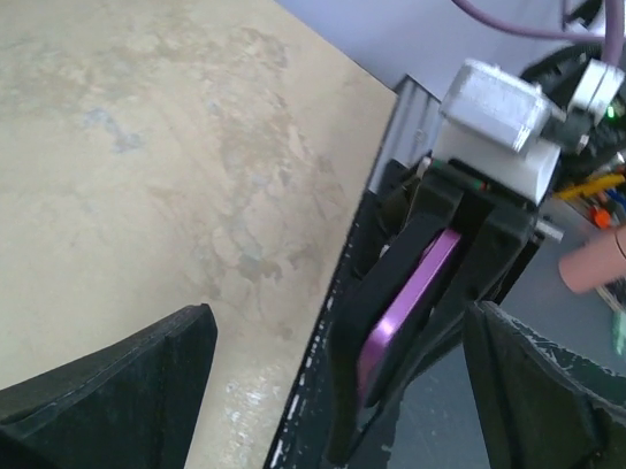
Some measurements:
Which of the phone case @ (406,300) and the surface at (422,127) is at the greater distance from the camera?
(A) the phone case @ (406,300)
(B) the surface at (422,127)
(B)
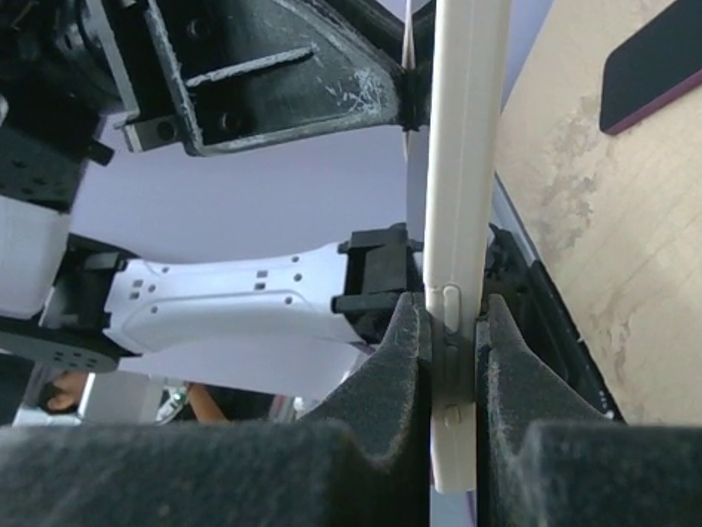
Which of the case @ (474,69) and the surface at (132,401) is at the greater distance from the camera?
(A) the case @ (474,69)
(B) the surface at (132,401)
(B)
